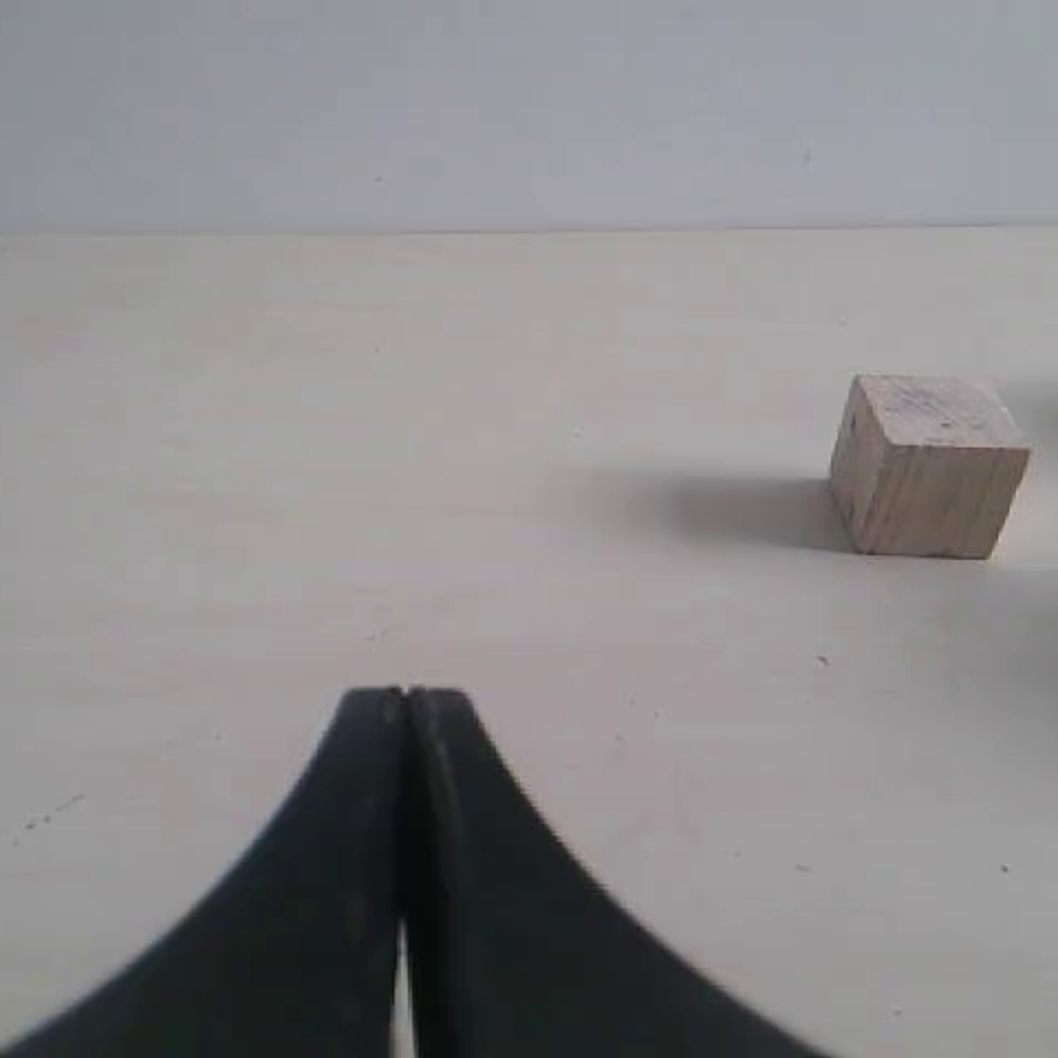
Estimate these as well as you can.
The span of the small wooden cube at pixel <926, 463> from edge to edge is 3 inches.
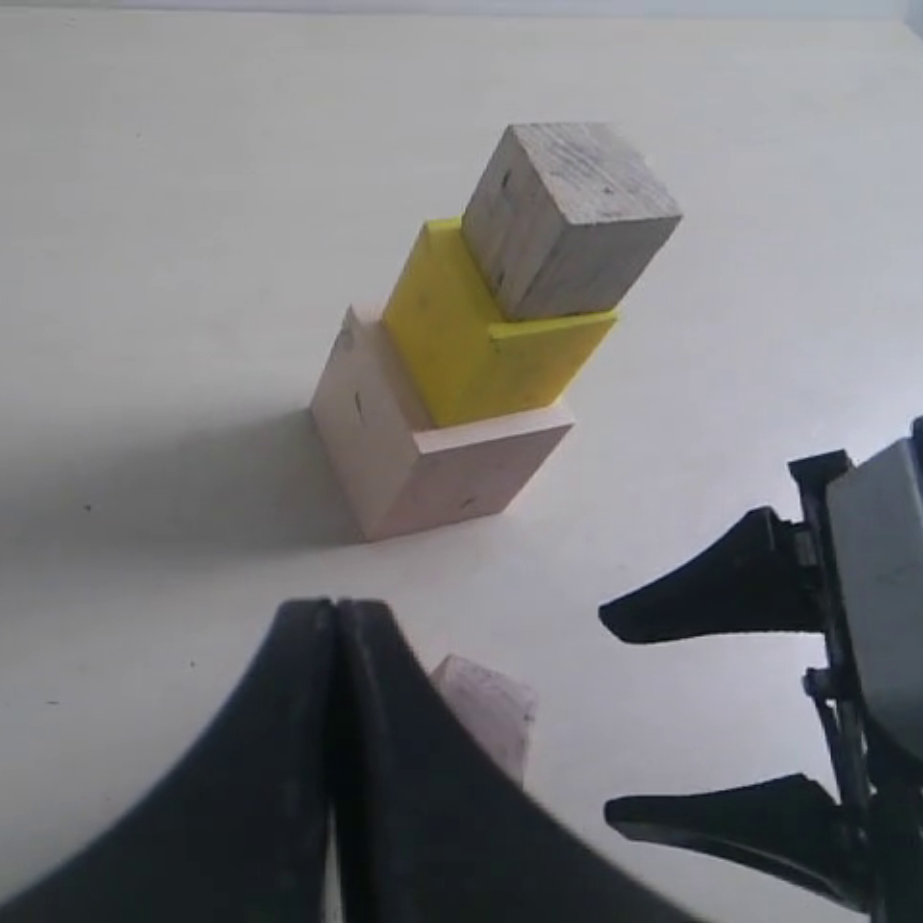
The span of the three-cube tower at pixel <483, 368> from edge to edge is 3 inches.
